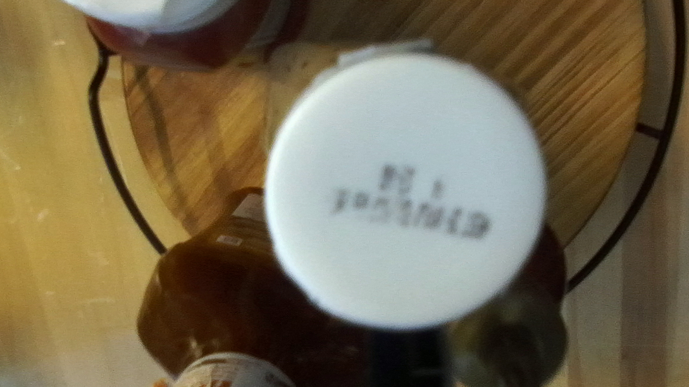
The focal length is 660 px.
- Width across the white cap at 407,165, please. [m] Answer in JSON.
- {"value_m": 0.039}
